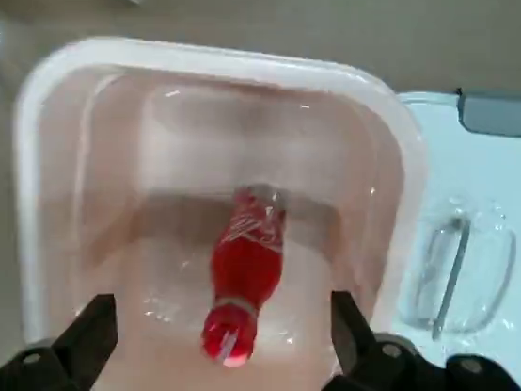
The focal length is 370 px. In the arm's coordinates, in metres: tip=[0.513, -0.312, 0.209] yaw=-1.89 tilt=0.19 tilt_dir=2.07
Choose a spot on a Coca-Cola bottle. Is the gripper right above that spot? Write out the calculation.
Coca-Cola bottle: at (246, 266)
Spot straight below the gripper: (265, 172)
Error right in the picture ~ -0.001 m
Error up in the picture ~ -0.031 m
Picture right, in the arm's axes = (cos(yaw), sin(yaw)) = (cos(-1.89), sin(-1.89)) = (-0.314, -0.949)
Picture up, in the arm's axes = (-sin(yaw), cos(yaw)) = (0.949, -0.314)
Move = error right * picture right + error up * picture up = -0.001 * (-0.314, -0.949) + (-0.031) * (0.949, -0.314) = (-0.029, 0.011) m
Target = tip + move = (0.513, -0.312) + (-0.029, 0.011) = (0.484, -0.301) m
Length of the move = sqrt((-0.029)**2 + 0.011**2) = 0.031 m
Lined up (within 0.02 m)? 0.031 >= 0.02, so no
